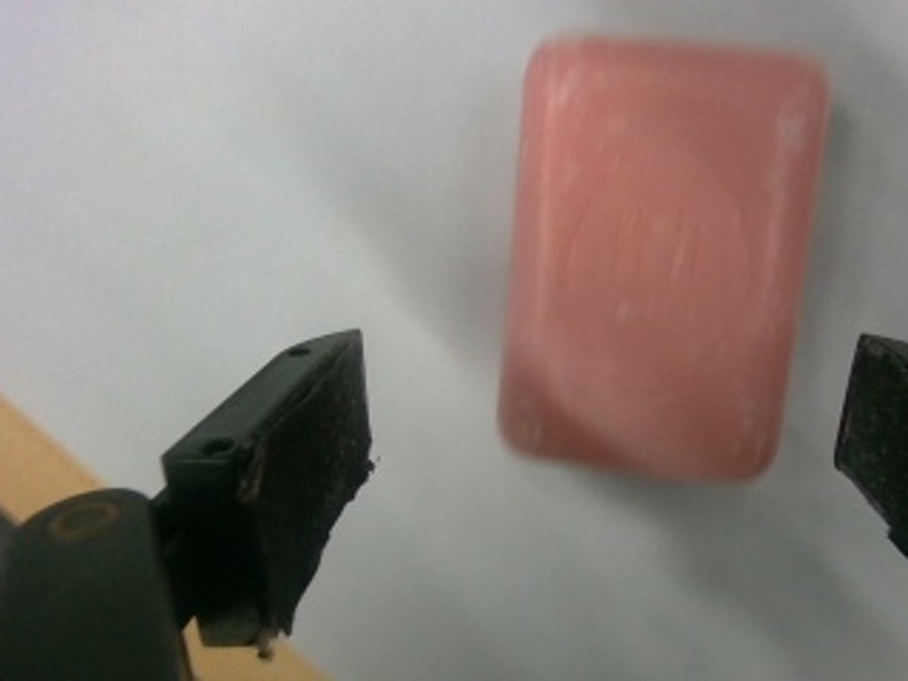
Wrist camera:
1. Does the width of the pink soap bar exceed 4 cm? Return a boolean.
true
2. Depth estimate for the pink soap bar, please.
The pink soap bar sits about 10.3 cm away.
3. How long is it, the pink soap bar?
Approximately 7.4 cm.
